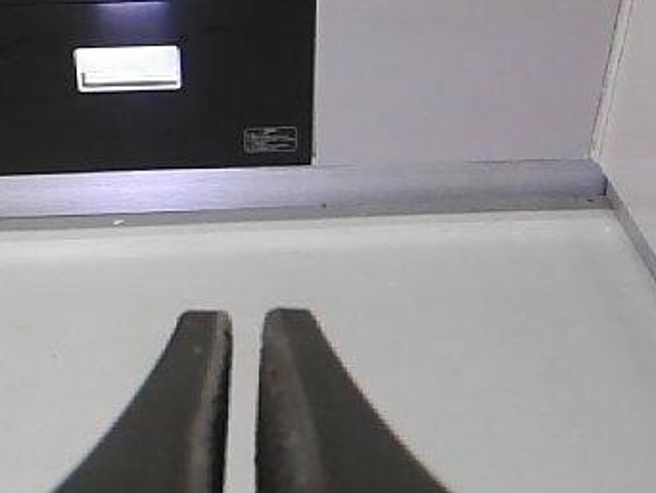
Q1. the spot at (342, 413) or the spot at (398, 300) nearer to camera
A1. spot at (342, 413)

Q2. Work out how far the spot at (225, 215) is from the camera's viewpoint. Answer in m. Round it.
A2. 1.6

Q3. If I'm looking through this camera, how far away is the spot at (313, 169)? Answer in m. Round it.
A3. 1.6

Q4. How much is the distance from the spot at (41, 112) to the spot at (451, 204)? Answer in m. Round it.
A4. 0.7

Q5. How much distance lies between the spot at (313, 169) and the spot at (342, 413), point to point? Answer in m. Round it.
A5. 1.5

